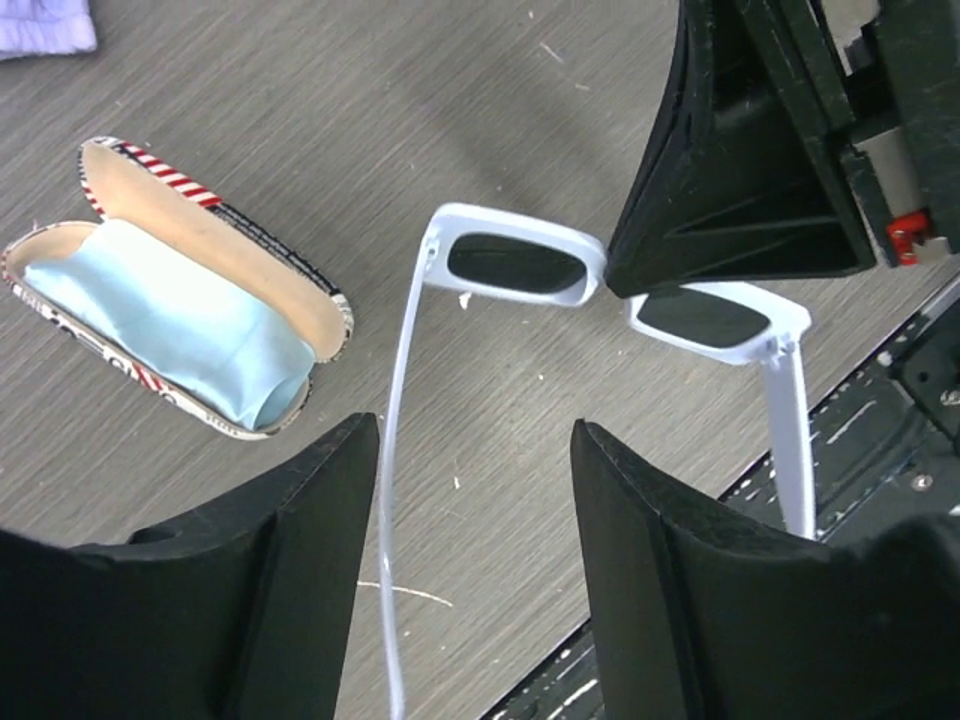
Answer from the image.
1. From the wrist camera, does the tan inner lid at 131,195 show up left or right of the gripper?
left
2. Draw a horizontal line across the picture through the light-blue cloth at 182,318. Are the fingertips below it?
yes
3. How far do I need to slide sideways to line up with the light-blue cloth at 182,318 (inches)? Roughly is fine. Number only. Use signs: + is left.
6
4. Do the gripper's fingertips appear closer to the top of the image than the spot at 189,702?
yes
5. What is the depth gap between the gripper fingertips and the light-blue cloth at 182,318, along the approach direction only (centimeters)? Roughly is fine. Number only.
13
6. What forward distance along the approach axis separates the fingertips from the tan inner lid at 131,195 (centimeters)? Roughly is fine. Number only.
17
